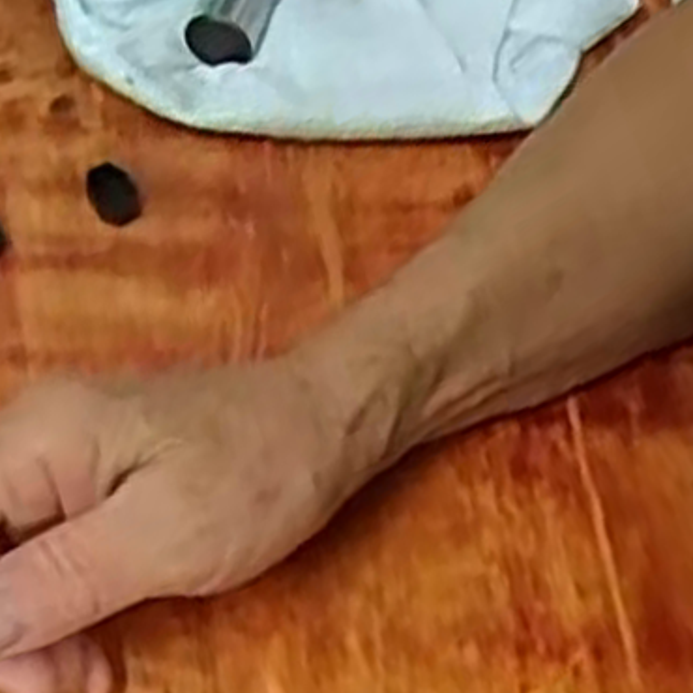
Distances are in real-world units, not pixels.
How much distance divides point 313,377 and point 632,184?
0.367 ft

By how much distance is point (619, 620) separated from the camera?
384mm

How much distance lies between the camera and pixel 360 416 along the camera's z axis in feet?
1.167

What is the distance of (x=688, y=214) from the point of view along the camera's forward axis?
0.401 m

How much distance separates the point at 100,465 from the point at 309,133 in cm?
18.2

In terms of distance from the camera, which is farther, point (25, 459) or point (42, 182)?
point (42, 182)

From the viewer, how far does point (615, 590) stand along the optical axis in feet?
1.276

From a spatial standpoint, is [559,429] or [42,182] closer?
[559,429]

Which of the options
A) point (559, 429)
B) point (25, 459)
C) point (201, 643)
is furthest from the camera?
point (559, 429)

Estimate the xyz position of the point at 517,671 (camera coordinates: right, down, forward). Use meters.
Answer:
(0.044, 0.083, 0.375)

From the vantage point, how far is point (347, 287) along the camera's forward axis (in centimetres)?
44.4

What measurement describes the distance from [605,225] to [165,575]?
15.9 cm

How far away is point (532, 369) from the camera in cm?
39.7

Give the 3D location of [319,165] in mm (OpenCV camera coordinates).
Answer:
(-9, -60, 470)

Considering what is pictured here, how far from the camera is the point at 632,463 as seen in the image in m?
0.411

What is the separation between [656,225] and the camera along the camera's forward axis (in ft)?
1.310

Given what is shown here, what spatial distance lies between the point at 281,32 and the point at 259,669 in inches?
8.78

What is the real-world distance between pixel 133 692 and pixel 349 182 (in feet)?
0.601

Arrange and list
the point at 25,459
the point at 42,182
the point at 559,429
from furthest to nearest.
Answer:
1. the point at 42,182
2. the point at 559,429
3. the point at 25,459

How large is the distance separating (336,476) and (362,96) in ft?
0.565

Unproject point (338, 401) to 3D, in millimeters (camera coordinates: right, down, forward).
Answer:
(-2, 14, 355)

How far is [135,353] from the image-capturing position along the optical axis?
1.407ft
